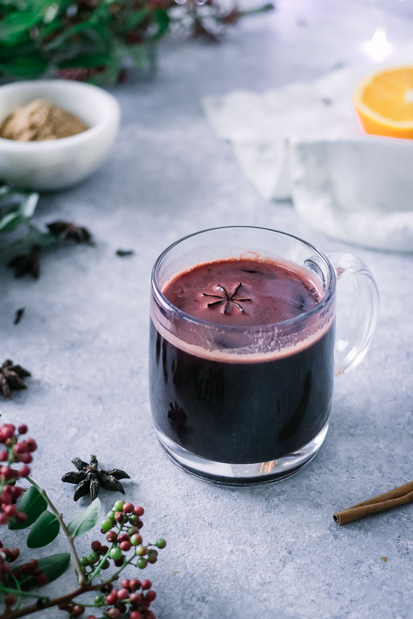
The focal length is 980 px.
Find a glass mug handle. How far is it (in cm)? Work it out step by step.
Location: (353, 310)
Edges: (351, 368), (354, 255)
Span in the image = √((354 − 351)² + (368 − 255)²) = 113 px
True span ≈ 5.5 cm
Distance = focal length × true span ÷ span in the image = 980 × 5.5 ÷ 113 = 47.7 cm
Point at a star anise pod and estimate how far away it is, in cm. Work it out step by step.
Location: (93, 478)
Edges: (62, 477), (129, 478)
Span in the image = √((129 − 62)² + (478 − 477)²) = 67 px
True span ≈ 3.0 cm
Distance = focal length × true span ÷ span in the image = 980 × 3.0 ÷ 67 = 43.9 cm
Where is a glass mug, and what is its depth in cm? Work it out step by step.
Location: (253, 367)
Edges: (197, 474), (309, 245)
Span in the image = √((309 − 197)² + (474 − 245)²) = 255 px
True span ≈ 11.2 cm
Distance = focal length × true span ÷ span in the image = 980 × 11.2 ÷ 255 = 43.0 cm
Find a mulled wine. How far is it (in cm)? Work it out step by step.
Location: (242, 360)
Edges: (240, 480), (257, 255)
Span in the image = √((257 − 240)² + (480 − 255)²) = 226 px
True span ≈ 9.8 cm
Distance = focal length × true span ÷ span in the image = 980 × 9.8 ÷ 226 = 42.5 cm
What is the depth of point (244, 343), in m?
0.40
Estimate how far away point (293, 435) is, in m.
0.43
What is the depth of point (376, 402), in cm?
49.7
